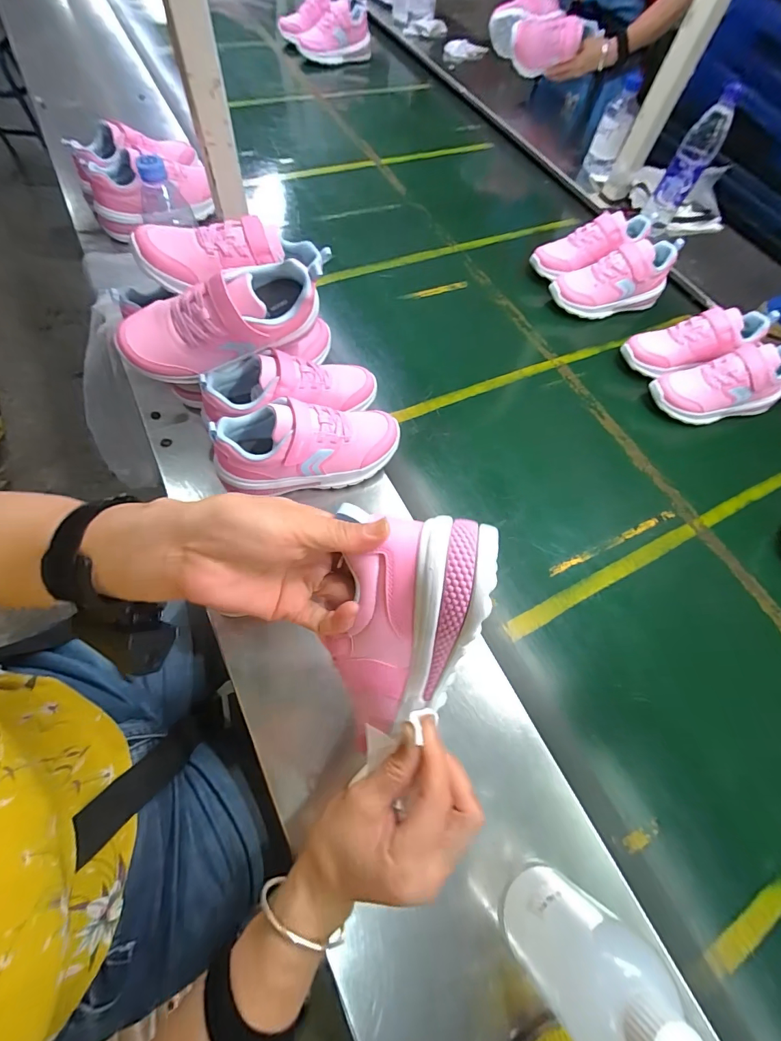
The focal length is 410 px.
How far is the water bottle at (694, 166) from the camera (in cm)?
81.7
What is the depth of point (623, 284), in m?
0.728
